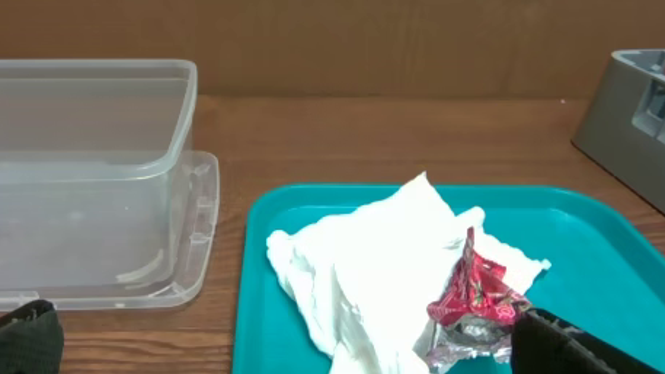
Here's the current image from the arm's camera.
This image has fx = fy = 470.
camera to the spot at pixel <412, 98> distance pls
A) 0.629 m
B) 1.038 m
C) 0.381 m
A) 0.629 m
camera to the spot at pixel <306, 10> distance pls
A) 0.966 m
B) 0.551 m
B) 0.551 m
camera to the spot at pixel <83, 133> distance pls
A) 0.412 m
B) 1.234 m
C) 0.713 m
A) 0.412 m
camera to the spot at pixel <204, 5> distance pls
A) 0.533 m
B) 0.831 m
A) 0.533 m
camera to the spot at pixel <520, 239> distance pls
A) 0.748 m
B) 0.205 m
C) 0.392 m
C) 0.392 m
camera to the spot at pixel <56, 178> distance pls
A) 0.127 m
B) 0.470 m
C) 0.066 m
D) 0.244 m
D) 0.244 m
